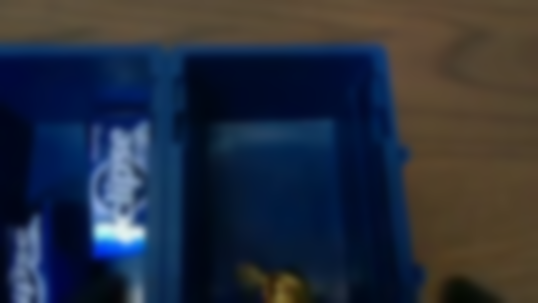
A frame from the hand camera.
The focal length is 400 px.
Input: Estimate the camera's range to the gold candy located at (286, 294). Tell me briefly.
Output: I'd say 21.4 cm.
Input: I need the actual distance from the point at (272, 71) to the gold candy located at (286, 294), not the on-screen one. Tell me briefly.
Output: They're about 11.6 cm apart.
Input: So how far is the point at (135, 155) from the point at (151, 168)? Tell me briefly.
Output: About 5.6 cm.
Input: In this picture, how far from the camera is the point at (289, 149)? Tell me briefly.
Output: Looks like 25.2 cm.
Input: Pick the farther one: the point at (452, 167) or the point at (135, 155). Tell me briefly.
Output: The point at (452, 167), by depth.
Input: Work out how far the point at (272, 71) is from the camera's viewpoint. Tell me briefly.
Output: About 19.7 cm from the camera.
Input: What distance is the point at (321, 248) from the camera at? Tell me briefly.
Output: Roughly 23.6 cm from the viewpoint.
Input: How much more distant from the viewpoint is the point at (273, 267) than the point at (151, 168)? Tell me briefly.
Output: I'd say 6.8 cm.
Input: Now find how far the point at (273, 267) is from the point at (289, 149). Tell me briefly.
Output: It's about 7.2 cm.
